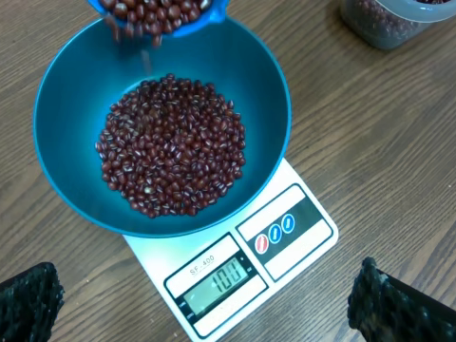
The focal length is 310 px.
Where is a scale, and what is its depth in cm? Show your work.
Pixel: (217, 269)
Edge pixels: (160, 295), (312, 193)
Size in the image = √((312 − 160)² + (295 − 193)²) = 183 px
True size ≈ 15.4 cm
Distance from the camera = focal length × true size ÷ size in the image = 310 × 15.4 ÷ 183 = 26.1 cm
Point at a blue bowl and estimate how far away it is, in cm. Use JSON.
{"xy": [221, 56], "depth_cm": 25.1}
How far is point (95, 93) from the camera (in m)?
0.250
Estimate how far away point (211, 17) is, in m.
0.161
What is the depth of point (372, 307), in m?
0.086
